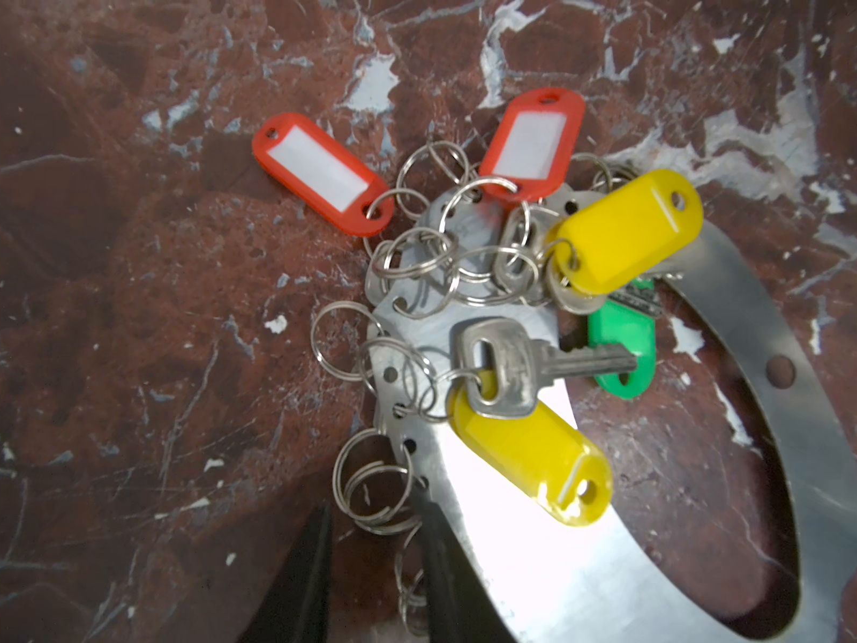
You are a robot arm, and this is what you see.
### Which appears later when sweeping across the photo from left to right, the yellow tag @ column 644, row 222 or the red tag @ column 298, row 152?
The yellow tag.

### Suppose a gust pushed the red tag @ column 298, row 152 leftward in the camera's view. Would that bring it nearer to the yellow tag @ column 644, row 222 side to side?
No.

